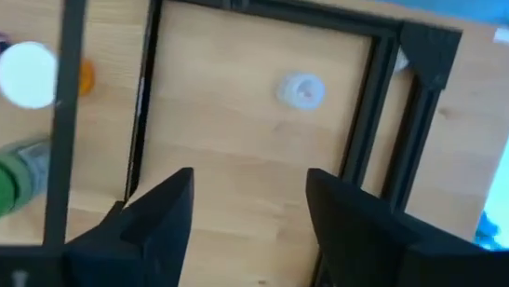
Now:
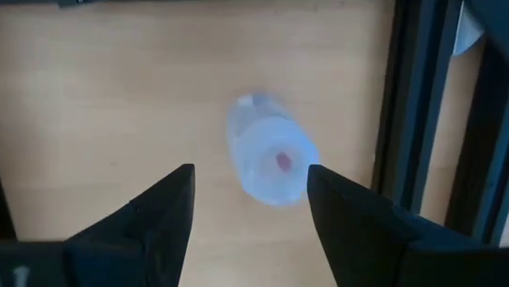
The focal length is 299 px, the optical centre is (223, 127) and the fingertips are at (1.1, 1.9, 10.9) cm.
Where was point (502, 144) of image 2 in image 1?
[415, 127]
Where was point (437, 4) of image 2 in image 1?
[388, 44]
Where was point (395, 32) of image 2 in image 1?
[369, 55]
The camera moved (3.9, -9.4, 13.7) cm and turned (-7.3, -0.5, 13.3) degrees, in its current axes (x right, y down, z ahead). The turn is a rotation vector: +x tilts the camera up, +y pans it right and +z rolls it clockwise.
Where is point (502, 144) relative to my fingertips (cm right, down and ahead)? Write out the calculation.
Match in image 1: (415, 127)
Lens distortion: small
Corrected for the turn = (415, 127) rotated by (7.3, 0.5, -13.3) degrees = (412, 43)
Disparity in y = 43 - 144 = -101 px
Pixels from centre = 43 - 127 = -84 px
Depth = (focal length * move down - pixels from centre * move ahead) / disparity = (299 * (-9.4) - (-84) * 13.7) / (-101) = (-2810.6 - (-1150.8)) / (-101) = -1659.8 / (-101) = 16.4 cm
Right of the camera ~ 15.5 cm
Down from the camera ~ 1.0 cm
From the fingertips = (right, down, depth) - fingertips = (15.5, 1.0, 16.4) - (1.1, 1.9, 10.9) = (14.4, -0.9, 5.5) cm
Between the fingers? no
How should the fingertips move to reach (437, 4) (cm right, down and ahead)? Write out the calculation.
Match in image 1: (388, 44)
Lens distortion: small
Corrected for the turn = (388, 44) rotated by (7.3, 0.5, -13.3) degrees = (371, -38)
Disparity in x = 371 - 437 = -66 px
Pixels from centre = 371 - 223 = 148 px
Depth = (focal length * move right - pixels from centre * move ahead) / disparity = (299 * 3.9 - 148 * 13.7) / (-66) = (1166.1 - 2027.6) / (-66) = -861.5 / (-66) = 13.1 cm
Right of the camera = (x - centre x) * depth / focal length = (437 - 223) * 13.1 / 299 = 9.4 cm
Down from the camera = (y - centre y) * depth / focal length = (4 - 127) * 13.1 / 299 = -5.4 cm
From the fingertips = (right, down, depth) - fingertips = (9.4, -5.4, 13.1) - (1.1, 1.9, 10.9) = (8.3, -7.3, 2.2) cm
Between the fingers? no
